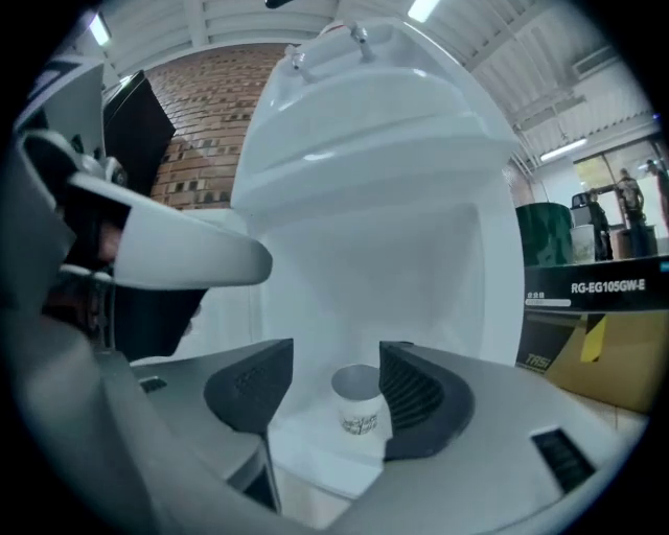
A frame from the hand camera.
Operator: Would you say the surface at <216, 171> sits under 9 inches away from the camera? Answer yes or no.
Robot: No.
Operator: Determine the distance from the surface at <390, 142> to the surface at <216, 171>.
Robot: Around 29 inches.
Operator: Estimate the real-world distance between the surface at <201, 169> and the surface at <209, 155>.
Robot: approx 3 inches
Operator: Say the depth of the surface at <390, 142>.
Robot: I'd estimate 4 inches.
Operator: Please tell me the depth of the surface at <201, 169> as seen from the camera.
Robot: It's 19 inches away.
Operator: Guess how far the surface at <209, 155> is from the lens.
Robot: 20 inches or so.
